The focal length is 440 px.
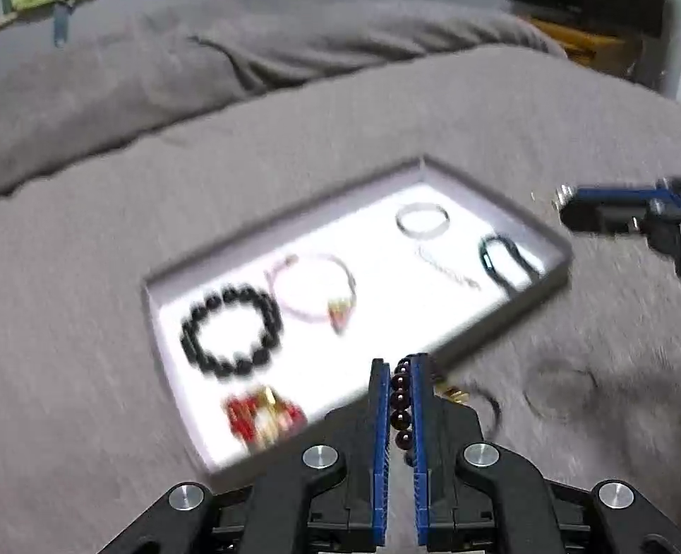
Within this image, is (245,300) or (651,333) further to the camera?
(245,300)

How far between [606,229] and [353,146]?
1.308 ft

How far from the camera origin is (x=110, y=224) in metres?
0.47

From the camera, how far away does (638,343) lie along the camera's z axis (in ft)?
0.81

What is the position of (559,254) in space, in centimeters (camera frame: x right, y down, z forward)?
(16.7, -1.7, 30.3)

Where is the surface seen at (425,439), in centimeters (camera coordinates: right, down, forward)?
(1.7, 3.4, 8.5)

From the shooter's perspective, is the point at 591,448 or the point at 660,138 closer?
the point at 591,448

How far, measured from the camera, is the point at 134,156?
602 mm

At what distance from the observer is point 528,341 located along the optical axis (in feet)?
0.89

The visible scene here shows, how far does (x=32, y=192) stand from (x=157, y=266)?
0.39 meters

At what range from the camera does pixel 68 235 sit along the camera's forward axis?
0.46 meters

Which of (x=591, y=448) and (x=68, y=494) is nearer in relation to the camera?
(x=591, y=448)

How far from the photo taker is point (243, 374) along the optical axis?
0.29 meters

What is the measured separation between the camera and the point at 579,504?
0.06 metres

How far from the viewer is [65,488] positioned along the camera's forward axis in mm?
230

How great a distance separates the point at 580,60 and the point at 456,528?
4.995 feet

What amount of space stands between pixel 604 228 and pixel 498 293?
6.00 inches
